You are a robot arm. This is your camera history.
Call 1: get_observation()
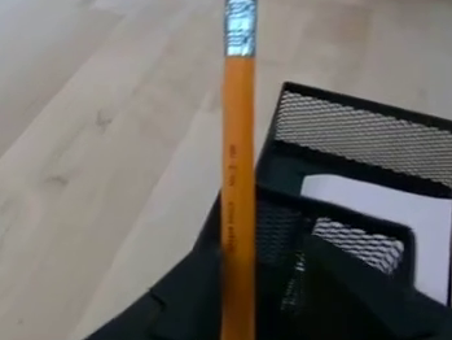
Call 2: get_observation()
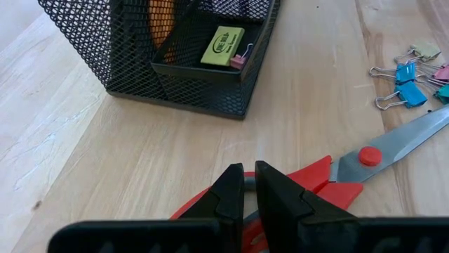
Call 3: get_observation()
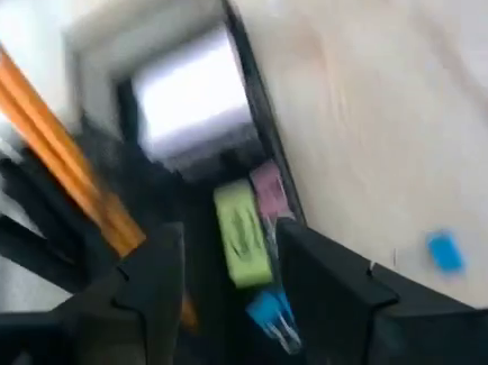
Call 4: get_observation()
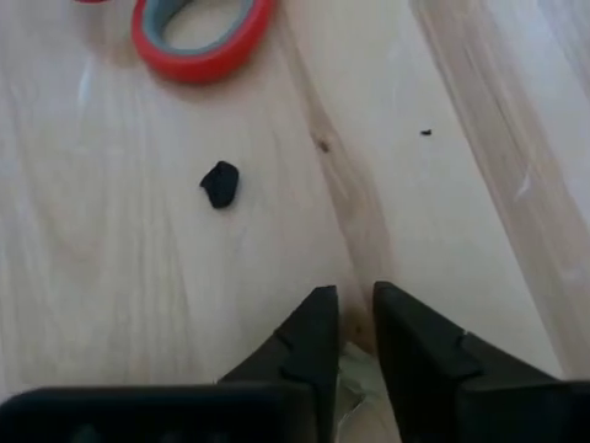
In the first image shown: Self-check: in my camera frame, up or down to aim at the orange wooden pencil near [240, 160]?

up

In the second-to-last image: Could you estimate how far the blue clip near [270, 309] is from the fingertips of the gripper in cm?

8.2

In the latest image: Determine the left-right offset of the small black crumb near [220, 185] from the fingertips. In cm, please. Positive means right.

-3.5

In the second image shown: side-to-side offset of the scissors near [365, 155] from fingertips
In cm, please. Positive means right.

6.3

